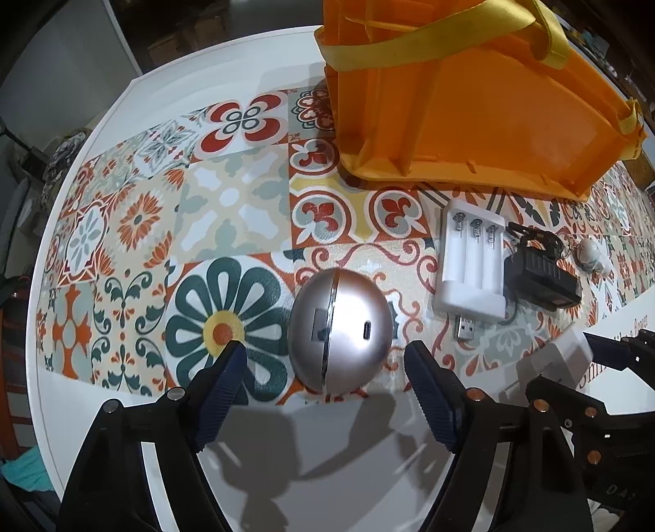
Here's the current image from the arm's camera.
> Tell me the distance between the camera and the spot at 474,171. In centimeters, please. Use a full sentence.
Seen from the camera, the spot at 474,171 lies at a depth of 15.6cm.
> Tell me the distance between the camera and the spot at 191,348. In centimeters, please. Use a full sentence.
Seen from the camera, the spot at 191,348 lies at a depth of 14.0cm.
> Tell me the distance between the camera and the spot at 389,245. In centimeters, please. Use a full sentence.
Seen from the camera, the spot at 389,245 lies at a depth of 15.7cm.
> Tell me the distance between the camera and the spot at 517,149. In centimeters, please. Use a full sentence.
Seen from the camera, the spot at 517,149 lies at a depth of 13.1cm.
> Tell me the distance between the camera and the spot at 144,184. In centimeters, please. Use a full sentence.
Seen from the camera, the spot at 144,184 lies at a depth of 18.5cm.
